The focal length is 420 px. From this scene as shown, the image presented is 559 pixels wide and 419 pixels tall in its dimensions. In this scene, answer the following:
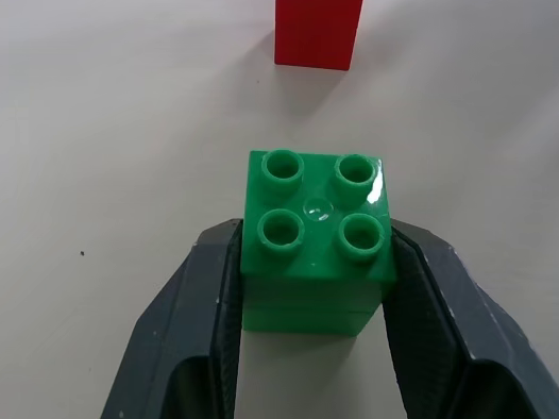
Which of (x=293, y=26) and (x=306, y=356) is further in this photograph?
(x=293, y=26)

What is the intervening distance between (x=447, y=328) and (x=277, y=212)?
3.7 centimetres

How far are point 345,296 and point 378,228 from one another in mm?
16

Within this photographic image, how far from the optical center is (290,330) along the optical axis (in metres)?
0.10

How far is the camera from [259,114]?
6.24 inches

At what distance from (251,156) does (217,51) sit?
0.10 meters

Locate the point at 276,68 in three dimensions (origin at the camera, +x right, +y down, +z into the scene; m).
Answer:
(-0.001, -0.058, 0.173)

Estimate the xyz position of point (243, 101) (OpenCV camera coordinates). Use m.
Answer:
(-0.014, -0.042, 0.162)

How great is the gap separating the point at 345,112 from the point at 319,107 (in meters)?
0.01

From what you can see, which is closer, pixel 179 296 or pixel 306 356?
pixel 179 296

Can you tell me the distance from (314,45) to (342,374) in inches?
5.01

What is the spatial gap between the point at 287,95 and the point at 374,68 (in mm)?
39

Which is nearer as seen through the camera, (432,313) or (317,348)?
(432,313)

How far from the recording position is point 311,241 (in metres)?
0.09

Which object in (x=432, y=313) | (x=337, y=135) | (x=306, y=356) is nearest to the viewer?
(x=432, y=313)

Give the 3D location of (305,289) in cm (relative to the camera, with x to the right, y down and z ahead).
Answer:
(0.5, 1.6, 8.5)

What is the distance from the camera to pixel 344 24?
0.16 m

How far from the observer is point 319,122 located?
0.16 meters

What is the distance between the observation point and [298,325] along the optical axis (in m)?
0.10

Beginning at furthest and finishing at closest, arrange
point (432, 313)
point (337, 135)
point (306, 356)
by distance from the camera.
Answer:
point (337, 135) > point (306, 356) > point (432, 313)

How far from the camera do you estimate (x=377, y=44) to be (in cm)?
18.0

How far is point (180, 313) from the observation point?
65 mm

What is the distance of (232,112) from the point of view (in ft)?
0.52
